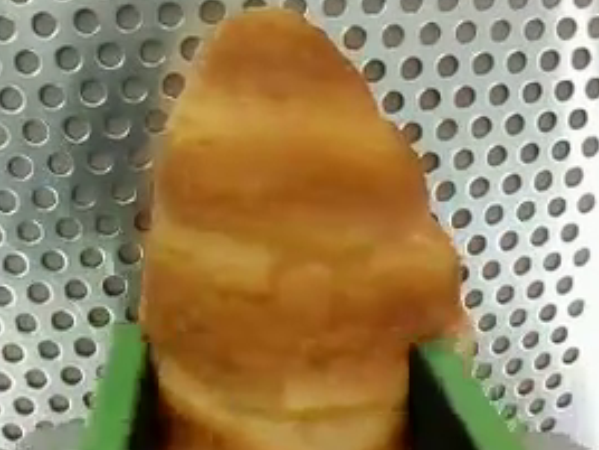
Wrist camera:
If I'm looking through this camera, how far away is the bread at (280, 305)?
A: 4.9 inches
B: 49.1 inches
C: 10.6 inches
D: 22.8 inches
A

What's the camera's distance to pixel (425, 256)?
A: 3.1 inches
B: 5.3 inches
B

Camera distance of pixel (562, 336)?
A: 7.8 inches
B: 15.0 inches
A

